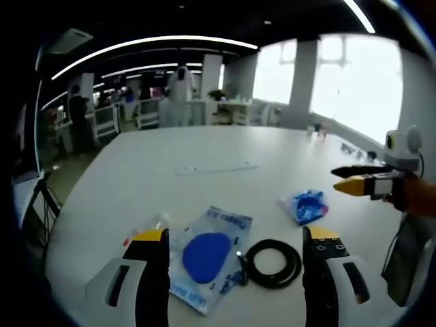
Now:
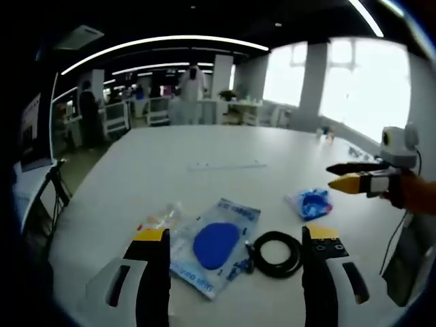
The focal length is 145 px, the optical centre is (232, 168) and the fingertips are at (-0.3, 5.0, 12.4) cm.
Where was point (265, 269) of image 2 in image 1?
[260, 280]
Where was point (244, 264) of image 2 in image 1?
[238, 276]
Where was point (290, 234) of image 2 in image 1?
[285, 241]
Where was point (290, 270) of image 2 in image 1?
[286, 280]
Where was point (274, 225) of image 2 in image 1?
[268, 233]
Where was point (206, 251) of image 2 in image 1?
[196, 263]
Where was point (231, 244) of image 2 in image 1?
[223, 256]
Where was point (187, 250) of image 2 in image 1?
[177, 263]
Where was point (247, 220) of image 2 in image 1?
[238, 229]
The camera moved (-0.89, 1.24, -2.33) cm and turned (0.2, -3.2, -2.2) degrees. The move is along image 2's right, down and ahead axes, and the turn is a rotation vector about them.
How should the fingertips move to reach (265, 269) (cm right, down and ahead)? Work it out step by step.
Match in image 1: (260, 280)
Lens distortion: too large to triangulate
Depth ~ 20.7 cm
Right of the camera ~ 6.0 cm
Down from the camera ~ 18.0 cm
Offset = (right, down, depth) - fingertips = (6.0, 18.0, 20.7) - (-0.3, 5.0, 12.4) = (6.3, 13.0, 8.3) cm
Would closing now pinch that exact spot? no
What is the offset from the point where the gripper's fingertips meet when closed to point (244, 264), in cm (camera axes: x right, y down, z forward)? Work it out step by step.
Match in image 1: (238, 276)
Lens distortion: too large to triangulate
Depth ~ 21.6 cm
Right of the camera ~ 2.3 cm
Down from the camera ~ 17.2 cm
Offset = (right, down, depth) - fingertips = (2.3, 17.2, 21.6) - (-0.3, 5.0, 12.4) = (2.6, 12.2, 9.2) cm
Would closing now pinch that exact spot? no
